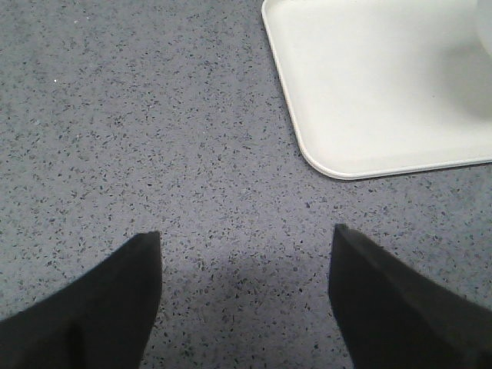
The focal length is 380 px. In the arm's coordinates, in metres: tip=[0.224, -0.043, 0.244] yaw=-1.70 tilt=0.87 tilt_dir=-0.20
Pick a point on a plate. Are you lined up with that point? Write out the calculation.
Plate: pixel (330, 154)
Going straight down, the gripper lands at: (221, 327)
Error right in the picture ≈ 0.078 m
Error up in the picture ≈ 0.127 m
Picture right, in the arm's axes = (cos(yaw), sin(yaw)) = (cos(-1.70), sin(-1.70)) = (-0.129, -0.992)
Picture up, in the arm's axes = (-sin(yaw), cos(yaw)) = (0.992, -0.129)
Move = error right × picture right + error up × picture up = 0.078 × (-0.129, -0.992) + 0.127 × (0.992, -0.129) = (0.116, -0.094) m
Target = tip + move = (0.224, -0.043) + (0.116, -0.094) = (0.340, -0.137) m
Length of the move = √(0.116² + (-0.094)²) = 0.149 m
Lined up (within 0.02 m)? 0.149 ≥ 0.02, so no
